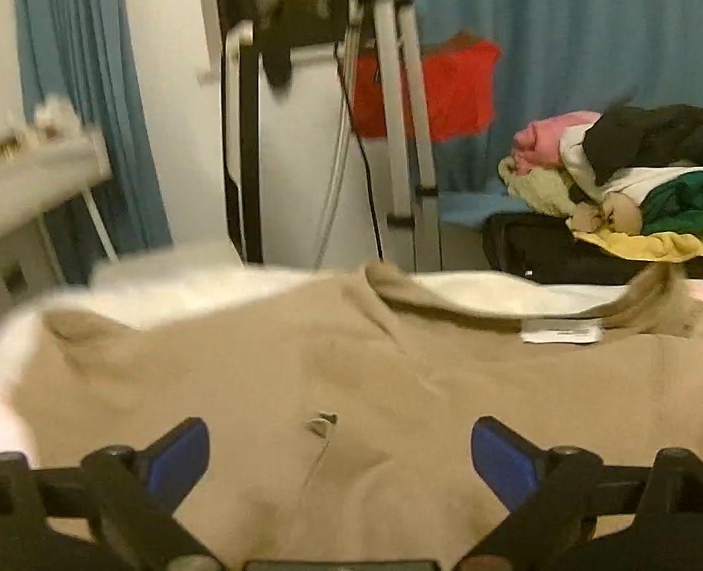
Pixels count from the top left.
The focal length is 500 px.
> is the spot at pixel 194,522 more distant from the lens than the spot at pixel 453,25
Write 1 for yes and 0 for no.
0
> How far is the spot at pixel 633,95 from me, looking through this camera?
I'd estimate 115.8 cm.
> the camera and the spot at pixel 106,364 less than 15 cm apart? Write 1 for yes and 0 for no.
0
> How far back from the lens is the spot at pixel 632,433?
Roughly 24.7 cm from the viewpoint.
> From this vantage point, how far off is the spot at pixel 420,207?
It's 107.1 cm away.
